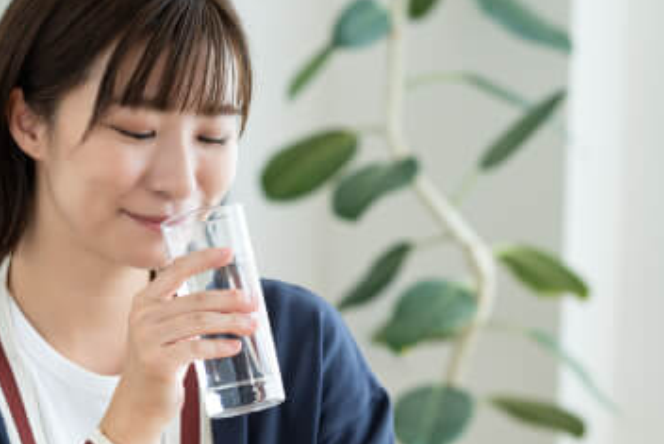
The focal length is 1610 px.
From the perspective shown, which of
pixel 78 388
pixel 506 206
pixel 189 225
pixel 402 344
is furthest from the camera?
pixel 506 206

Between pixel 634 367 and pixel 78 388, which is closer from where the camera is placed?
pixel 78 388

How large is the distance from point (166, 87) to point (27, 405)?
11.4 inches

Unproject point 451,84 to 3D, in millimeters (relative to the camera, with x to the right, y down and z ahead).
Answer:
(254, -292, 3453)

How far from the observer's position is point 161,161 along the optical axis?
4.17 ft

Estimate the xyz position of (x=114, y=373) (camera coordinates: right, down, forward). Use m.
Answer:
(-0.19, 0.13, 1.38)

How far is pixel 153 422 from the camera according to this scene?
1194mm

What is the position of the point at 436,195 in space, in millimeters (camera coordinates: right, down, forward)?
(193, -48, 2987)

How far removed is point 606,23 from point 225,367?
215cm

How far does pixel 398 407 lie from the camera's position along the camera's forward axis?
282 cm

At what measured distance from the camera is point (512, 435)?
3.36 metres

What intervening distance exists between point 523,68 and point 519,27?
0.27 metres

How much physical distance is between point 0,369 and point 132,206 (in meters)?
0.18

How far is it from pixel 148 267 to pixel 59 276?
11 centimetres

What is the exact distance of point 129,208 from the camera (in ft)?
4.21

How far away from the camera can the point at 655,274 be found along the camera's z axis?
3.20 meters

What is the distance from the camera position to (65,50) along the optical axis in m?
1.28

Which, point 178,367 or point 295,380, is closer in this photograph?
point 178,367

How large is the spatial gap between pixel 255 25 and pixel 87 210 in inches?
94.4

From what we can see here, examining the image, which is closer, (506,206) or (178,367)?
(178,367)

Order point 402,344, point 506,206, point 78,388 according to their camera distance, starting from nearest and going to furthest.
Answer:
point 78,388, point 402,344, point 506,206

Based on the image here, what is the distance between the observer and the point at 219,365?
1.17 m

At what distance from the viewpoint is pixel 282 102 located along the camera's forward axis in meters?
3.73
